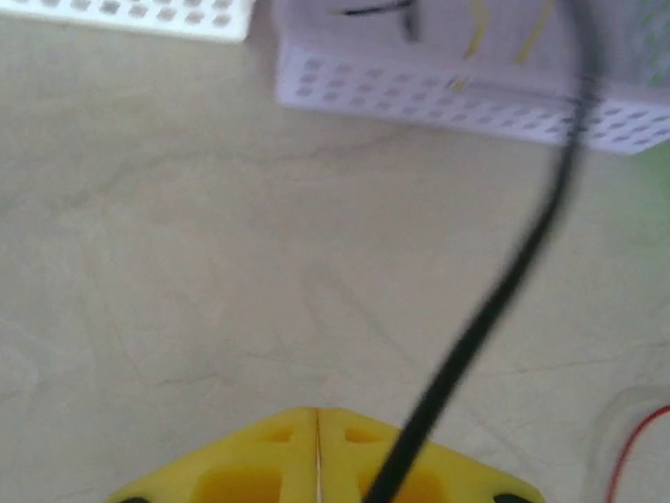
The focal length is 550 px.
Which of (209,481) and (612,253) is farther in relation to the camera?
(612,253)

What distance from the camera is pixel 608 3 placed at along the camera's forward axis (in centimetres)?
37.7

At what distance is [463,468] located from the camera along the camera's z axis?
0.235 feet

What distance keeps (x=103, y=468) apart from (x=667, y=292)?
33.1 centimetres

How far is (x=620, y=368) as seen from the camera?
1.049ft

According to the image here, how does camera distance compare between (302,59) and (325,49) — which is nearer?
(325,49)

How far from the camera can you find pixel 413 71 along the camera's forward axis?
0.252 m

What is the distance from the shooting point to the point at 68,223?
0.888 feet

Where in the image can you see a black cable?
(531, 243)

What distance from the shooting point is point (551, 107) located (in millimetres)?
289

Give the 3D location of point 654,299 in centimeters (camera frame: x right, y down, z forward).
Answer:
(19.2, 2.9, 33.5)

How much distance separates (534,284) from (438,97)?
0.399ft

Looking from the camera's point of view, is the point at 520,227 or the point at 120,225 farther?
the point at 520,227

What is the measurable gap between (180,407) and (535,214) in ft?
0.749

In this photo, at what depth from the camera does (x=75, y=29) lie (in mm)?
294

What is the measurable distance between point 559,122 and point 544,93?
0.180 feet

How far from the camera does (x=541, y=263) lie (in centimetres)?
32.4

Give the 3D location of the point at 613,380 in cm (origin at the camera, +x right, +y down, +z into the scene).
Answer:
(15.8, 7.3, 31.7)
